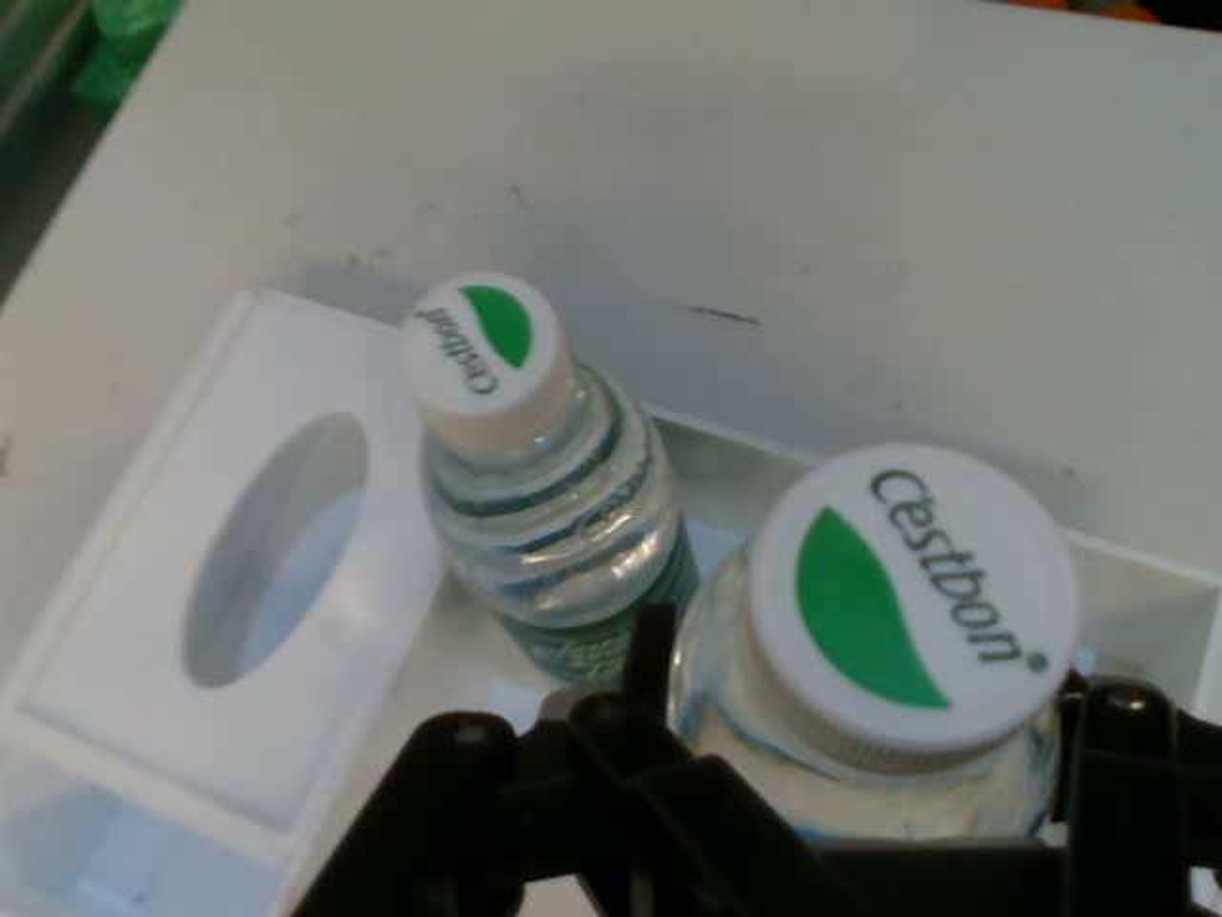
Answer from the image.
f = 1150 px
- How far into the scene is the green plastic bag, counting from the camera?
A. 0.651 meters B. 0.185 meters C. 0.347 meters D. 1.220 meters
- A
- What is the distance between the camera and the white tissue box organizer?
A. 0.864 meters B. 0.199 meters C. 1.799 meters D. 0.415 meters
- D
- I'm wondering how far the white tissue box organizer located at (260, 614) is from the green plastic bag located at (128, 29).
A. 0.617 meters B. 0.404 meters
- B
